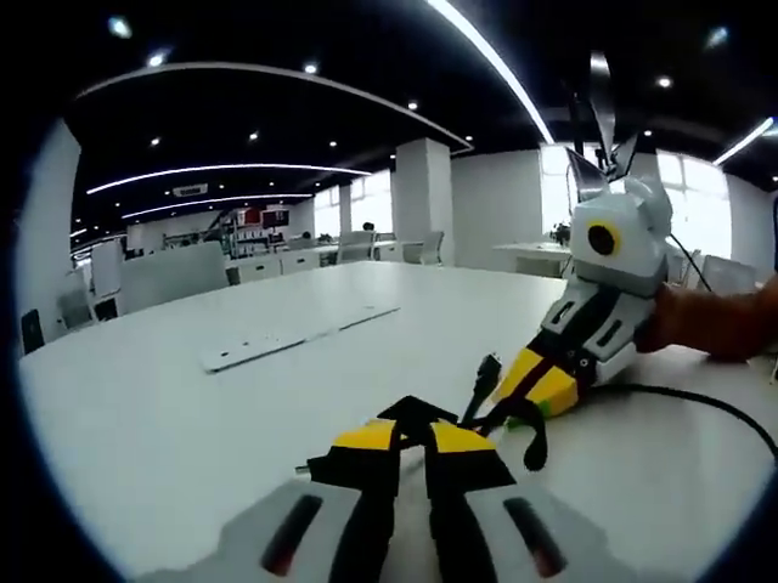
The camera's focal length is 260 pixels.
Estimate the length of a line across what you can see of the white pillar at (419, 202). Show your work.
Physical size ≈ 107.3 cm
Endpoints: (392, 204), (451, 201)
Size in pixels = √((451 - 392)² + (204 - 201)²) = 59 px
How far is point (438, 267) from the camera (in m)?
0.830
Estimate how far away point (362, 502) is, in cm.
5.2
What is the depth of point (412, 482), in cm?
11.0
